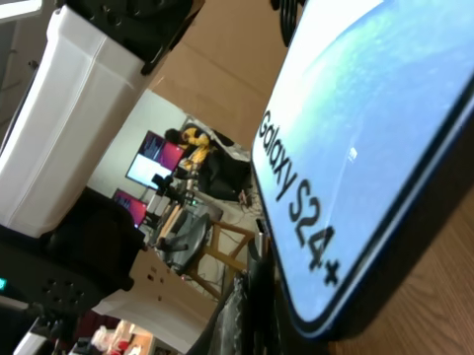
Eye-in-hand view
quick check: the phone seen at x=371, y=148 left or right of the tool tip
Easy: right.
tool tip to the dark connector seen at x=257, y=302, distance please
The fingertips are 0.6 in from the dark connector seen at x=257, y=302.
